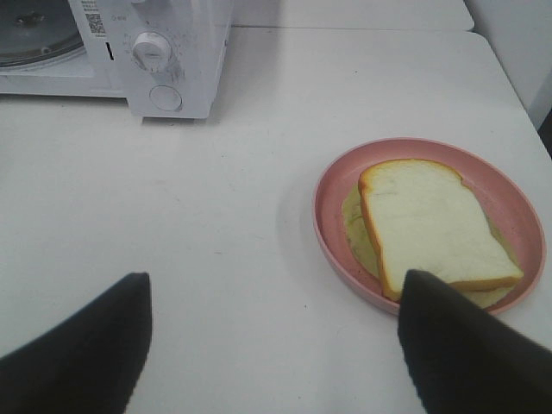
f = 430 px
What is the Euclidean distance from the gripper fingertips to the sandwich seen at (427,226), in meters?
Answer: 0.28 meters
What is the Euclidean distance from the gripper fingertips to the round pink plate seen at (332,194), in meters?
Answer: 0.33 meters
